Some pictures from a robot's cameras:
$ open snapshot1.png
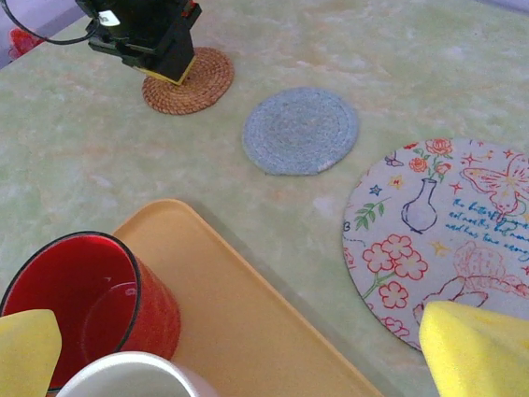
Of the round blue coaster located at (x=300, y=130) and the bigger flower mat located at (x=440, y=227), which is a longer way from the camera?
Looks like the round blue coaster.

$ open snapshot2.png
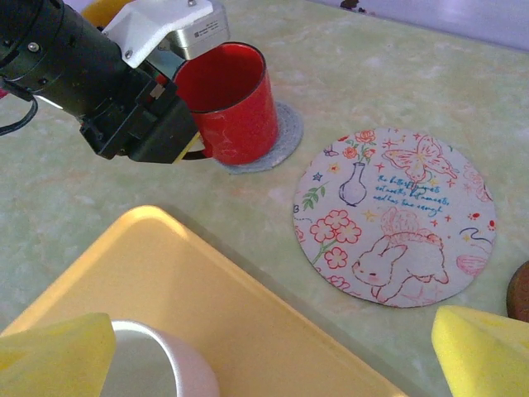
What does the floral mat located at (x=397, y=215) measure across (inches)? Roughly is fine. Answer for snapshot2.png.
I'd put it at 7 inches.

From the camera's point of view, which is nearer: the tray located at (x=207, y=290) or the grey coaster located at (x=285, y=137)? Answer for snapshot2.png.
Looks like the tray.

